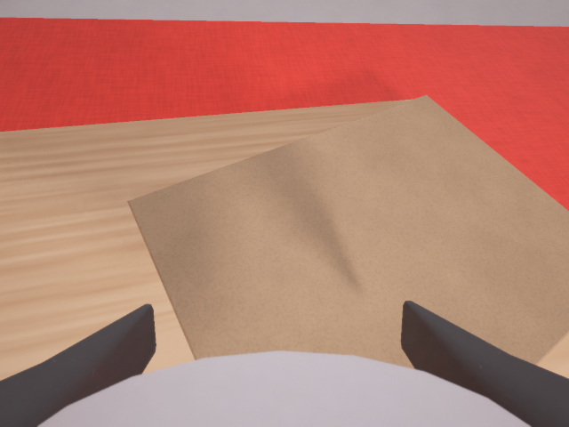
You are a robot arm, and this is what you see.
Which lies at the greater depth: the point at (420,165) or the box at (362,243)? the point at (420,165)
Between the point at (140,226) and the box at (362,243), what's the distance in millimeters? approx. 93 millimeters
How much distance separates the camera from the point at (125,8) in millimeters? approx. 1588 millimeters
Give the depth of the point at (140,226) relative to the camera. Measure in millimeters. approx. 131 millimeters
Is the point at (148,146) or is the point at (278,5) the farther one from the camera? the point at (278,5)
